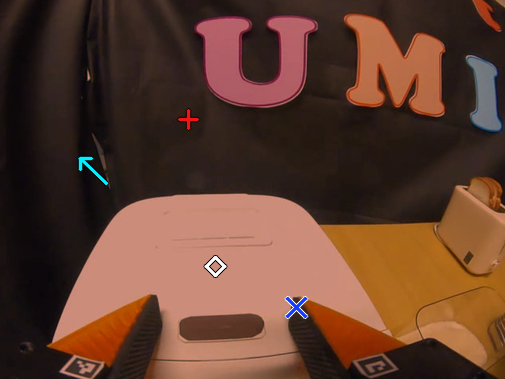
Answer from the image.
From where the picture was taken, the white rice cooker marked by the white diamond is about 20.0 cm away.
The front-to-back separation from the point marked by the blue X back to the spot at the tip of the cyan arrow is 39.6 cm.
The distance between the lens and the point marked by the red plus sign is 60.0 cm.
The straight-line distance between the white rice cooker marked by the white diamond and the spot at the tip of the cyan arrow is 55.5 cm.
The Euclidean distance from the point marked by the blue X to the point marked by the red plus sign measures 56.9 cm.
